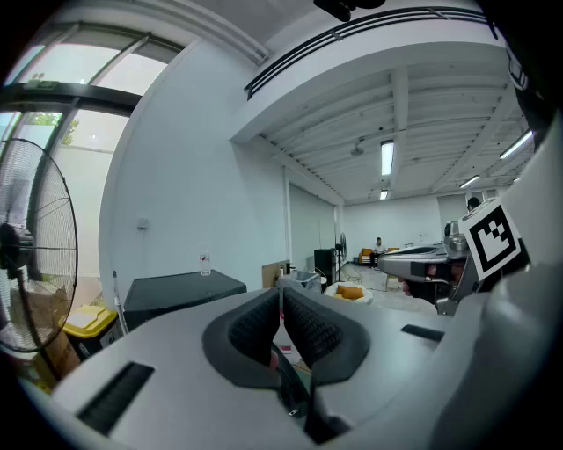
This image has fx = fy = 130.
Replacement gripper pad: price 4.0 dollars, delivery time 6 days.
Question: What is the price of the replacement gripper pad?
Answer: 4.0 dollars

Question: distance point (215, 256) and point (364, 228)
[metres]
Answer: 5.50

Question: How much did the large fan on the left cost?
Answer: Can't tell from the photo.

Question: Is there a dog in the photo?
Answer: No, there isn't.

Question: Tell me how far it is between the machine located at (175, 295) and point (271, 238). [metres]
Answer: 1.64

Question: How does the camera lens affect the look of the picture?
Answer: The wide-angle lens makes straight lines look curved and leaves the corners dark.

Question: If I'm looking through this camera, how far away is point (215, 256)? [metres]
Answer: 1.38

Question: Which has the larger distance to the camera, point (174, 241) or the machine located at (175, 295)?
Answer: point (174, 241)

